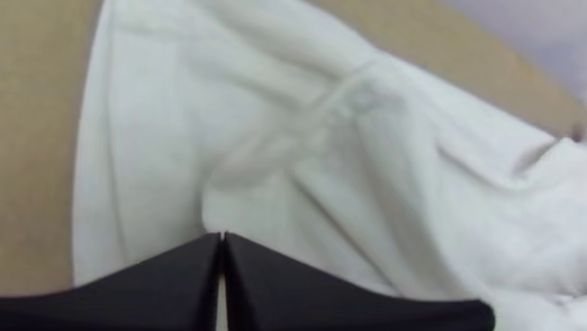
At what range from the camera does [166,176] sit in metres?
0.14

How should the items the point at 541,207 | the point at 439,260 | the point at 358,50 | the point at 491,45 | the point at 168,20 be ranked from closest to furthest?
the point at 168,20 < the point at 358,50 < the point at 439,260 < the point at 541,207 < the point at 491,45

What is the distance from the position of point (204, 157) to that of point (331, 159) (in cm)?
5.3

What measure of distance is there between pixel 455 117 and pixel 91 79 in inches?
7.41

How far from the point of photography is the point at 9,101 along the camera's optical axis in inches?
4.43

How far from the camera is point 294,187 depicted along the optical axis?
0.15 metres

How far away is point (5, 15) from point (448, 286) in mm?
251

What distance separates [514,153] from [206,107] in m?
0.21

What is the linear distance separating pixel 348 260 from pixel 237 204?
0.06m

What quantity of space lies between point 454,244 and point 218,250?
0.513ft

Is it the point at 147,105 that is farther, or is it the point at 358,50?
the point at 358,50

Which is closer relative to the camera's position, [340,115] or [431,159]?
[340,115]

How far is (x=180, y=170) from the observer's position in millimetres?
143

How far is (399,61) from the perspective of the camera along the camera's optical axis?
0.22 m

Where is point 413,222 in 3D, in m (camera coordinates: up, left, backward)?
(-0.028, -0.060, -0.186)

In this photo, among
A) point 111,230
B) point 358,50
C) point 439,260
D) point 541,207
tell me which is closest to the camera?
point 111,230

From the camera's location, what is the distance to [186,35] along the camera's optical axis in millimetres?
153

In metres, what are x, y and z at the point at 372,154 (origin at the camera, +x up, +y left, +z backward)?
(0.005, -0.036, -0.175)

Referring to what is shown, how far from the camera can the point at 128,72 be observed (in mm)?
139

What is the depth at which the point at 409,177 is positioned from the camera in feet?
0.60

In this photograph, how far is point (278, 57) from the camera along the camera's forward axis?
0.527ft

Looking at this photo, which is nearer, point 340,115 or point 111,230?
point 111,230

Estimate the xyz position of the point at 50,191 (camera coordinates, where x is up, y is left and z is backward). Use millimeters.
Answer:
(-10, 84, -116)
